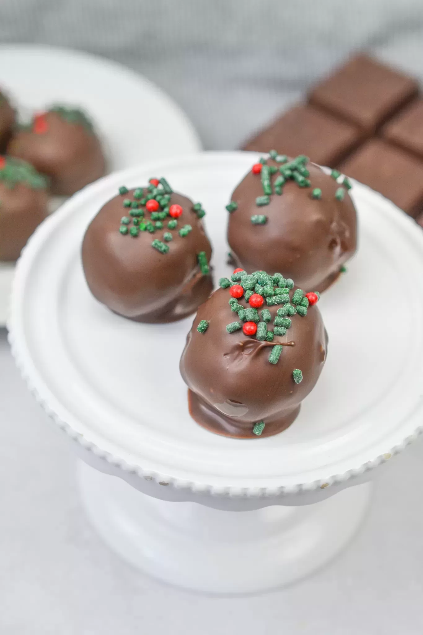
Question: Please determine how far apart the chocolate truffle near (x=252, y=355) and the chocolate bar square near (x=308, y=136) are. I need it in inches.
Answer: 5.5 in

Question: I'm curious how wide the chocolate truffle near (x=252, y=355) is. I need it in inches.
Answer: 1.4 in

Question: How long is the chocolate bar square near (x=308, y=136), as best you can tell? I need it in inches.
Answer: 1.4 in

